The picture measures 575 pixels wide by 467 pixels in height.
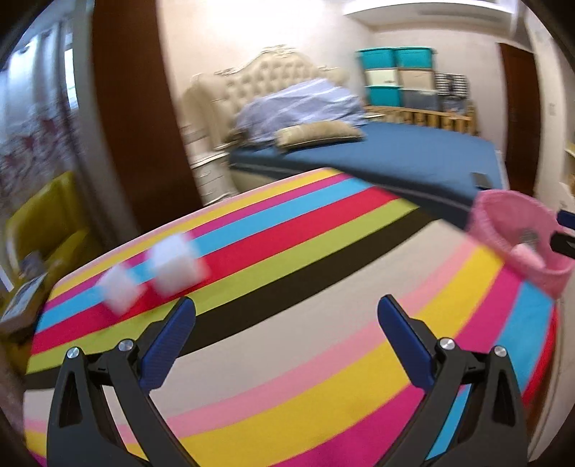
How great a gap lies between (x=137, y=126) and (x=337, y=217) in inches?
25.88

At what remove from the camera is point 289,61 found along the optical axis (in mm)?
1858

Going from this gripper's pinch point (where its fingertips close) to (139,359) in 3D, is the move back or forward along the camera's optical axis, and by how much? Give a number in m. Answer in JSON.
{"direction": "back", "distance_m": 0.071}

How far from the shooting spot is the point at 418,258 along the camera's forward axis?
23.3 centimetres

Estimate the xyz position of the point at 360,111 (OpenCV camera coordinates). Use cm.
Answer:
(76.7, -128.8, 195.5)

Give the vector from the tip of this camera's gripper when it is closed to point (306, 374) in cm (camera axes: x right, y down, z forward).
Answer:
(1.6, 7.7, 2.3)

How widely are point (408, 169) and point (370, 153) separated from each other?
0.291 metres

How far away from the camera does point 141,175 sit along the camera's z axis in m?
0.586

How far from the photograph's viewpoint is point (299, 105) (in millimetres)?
1593

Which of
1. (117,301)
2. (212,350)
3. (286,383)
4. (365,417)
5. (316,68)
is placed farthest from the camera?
(316,68)

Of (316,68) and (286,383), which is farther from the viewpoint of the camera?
(316,68)

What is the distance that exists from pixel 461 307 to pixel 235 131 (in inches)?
74.94

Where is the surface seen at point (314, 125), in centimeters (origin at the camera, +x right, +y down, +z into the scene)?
(17.4, -70.7, 129.2)

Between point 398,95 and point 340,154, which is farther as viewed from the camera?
point 398,95

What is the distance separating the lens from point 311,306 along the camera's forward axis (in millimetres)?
212

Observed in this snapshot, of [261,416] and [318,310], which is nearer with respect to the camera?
[261,416]

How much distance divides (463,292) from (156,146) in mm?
813

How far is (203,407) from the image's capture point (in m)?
0.134

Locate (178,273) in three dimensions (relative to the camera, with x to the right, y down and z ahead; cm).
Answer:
(-13.0, 4.5, 24.2)

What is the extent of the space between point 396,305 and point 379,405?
0.314 ft

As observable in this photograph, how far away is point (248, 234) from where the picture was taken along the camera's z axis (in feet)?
1.123

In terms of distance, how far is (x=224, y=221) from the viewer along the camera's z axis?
15.48 inches

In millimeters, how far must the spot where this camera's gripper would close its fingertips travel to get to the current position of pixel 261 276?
134

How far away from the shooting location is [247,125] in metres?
1.529

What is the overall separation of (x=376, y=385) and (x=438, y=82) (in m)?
3.419

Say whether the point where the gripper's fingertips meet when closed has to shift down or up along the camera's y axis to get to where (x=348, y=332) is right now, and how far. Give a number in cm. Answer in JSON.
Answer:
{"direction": "down", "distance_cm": 5.1}

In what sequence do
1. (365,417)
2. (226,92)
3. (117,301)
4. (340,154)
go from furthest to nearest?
(226,92), (340,154), (117,301), (365,417)
